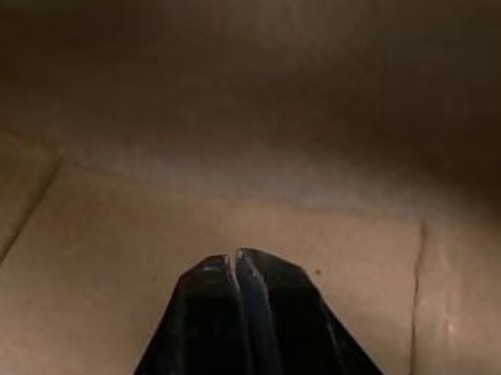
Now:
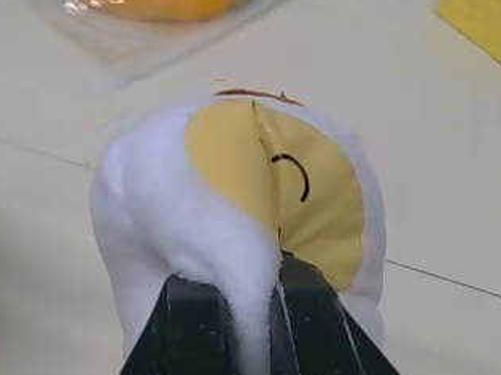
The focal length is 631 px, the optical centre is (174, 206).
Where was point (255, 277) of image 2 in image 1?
moved
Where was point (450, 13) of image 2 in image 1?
out of view
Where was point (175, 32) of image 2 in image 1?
out of view
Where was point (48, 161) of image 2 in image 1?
out of view
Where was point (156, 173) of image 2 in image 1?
out of view
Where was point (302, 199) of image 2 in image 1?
out of view
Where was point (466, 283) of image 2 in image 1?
out of view
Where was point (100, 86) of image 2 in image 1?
out of view
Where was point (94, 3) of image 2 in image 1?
out of view
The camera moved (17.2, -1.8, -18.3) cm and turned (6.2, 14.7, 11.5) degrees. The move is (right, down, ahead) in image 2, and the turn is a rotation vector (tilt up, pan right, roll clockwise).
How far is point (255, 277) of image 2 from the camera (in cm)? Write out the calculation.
Same point in image 1: it moved, so can't triangulate
Depth ≈ 7.7 cm
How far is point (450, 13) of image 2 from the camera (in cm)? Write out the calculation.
Same point in image 1: out of view, so can't triangulate
Depth ≈ 44.1 cm
